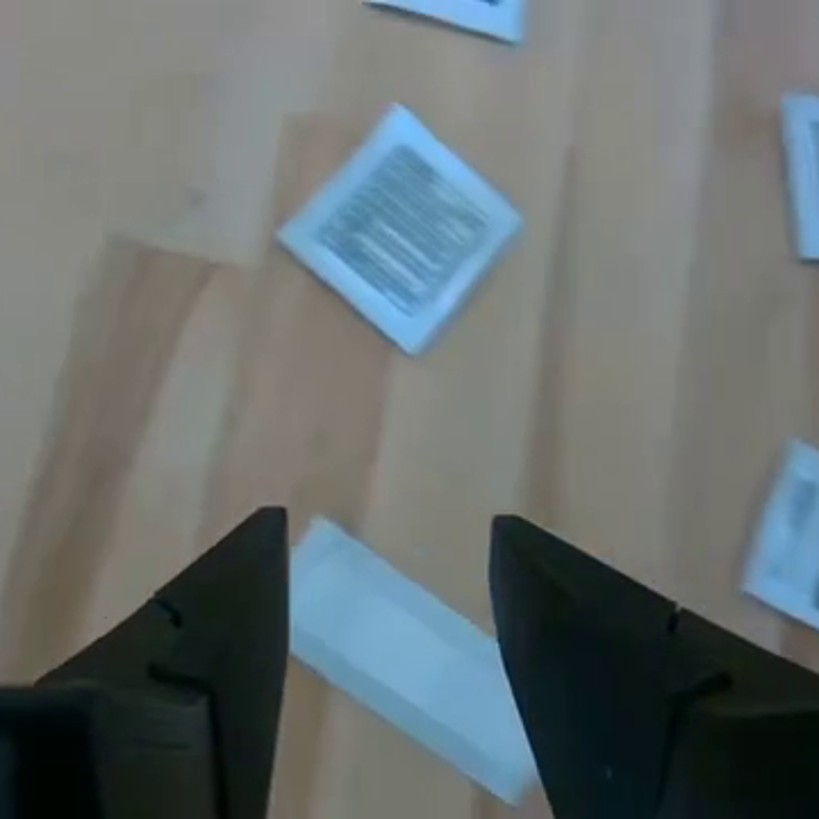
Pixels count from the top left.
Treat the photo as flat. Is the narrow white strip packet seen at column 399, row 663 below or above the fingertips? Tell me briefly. In the photo, the narrow white strip packet seen at column 399, row 663 is below the fingertips.
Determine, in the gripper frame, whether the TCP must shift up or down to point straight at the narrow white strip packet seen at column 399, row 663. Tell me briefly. It's down in the gripper's frame.
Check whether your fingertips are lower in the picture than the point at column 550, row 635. No.
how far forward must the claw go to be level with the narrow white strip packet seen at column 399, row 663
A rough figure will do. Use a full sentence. Only counting the approach direction, the narrow white strip packet seen at column 399, row 663 is forward of the fingertip plane by 7 cm.
